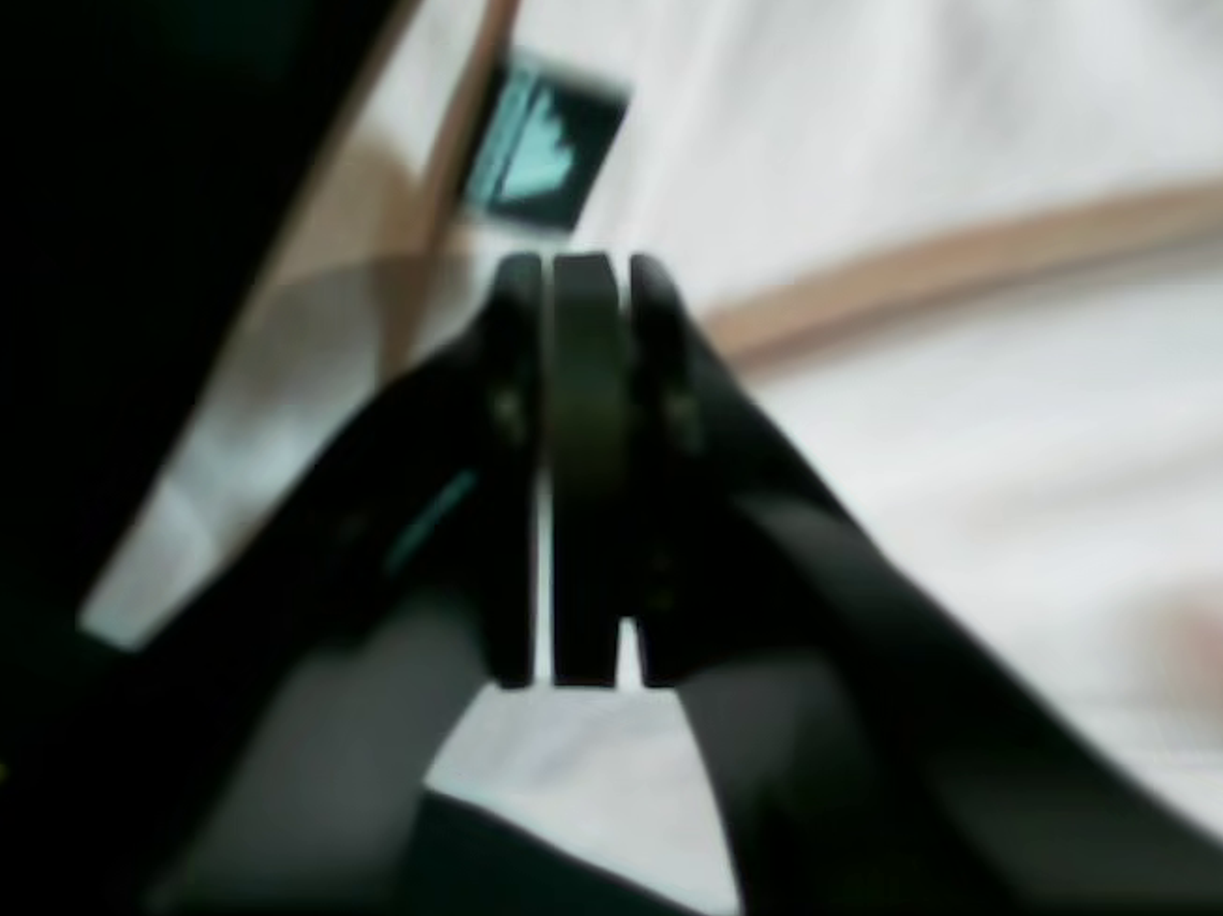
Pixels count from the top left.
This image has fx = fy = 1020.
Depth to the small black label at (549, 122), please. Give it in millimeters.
I'd estimate 128 millimeters.
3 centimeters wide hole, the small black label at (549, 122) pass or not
yes
